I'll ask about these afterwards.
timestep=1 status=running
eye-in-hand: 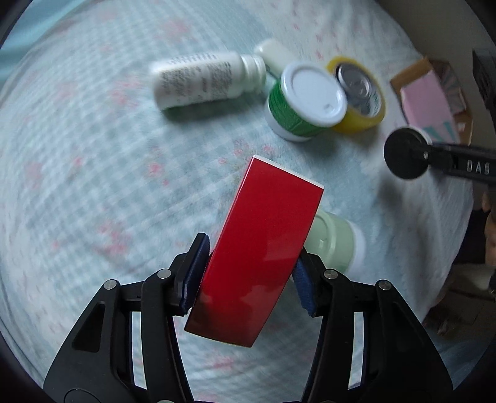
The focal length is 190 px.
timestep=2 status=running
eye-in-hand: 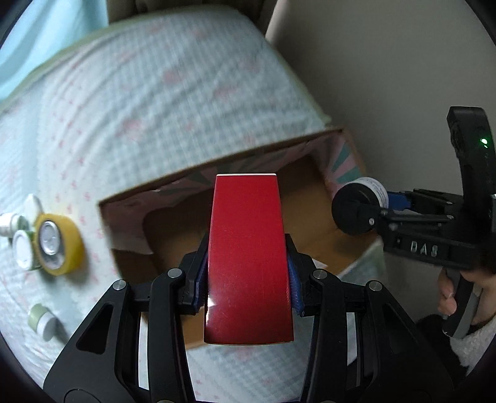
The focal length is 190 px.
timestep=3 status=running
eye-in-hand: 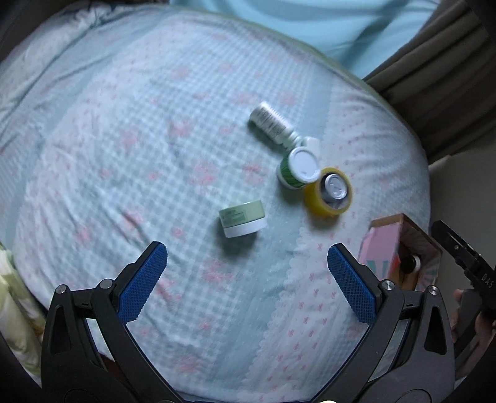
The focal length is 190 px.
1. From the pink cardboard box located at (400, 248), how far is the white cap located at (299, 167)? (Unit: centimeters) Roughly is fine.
40 centimeters
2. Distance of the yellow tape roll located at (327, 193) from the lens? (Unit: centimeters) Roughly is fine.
34 centimeters
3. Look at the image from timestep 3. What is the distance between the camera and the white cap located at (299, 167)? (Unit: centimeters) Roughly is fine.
32 centimeters
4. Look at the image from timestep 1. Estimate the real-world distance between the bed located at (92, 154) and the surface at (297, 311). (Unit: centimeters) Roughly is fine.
28 centimeters
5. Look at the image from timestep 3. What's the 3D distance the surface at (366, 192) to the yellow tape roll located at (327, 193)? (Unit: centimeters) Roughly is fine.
16 centimeters
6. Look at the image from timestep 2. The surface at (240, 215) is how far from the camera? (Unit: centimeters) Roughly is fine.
10 centimeters
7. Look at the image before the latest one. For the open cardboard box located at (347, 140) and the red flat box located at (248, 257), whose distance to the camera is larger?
the open cardboard box
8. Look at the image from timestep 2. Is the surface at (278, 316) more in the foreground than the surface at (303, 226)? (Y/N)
Y
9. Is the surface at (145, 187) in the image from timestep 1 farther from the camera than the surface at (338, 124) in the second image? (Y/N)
N
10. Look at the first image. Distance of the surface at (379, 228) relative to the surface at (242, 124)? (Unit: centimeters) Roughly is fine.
22 centimeters
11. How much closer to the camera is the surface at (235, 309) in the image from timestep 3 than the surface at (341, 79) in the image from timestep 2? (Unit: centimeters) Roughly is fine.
15 centimeters
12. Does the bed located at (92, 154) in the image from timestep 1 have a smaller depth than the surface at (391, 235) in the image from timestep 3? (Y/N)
Y
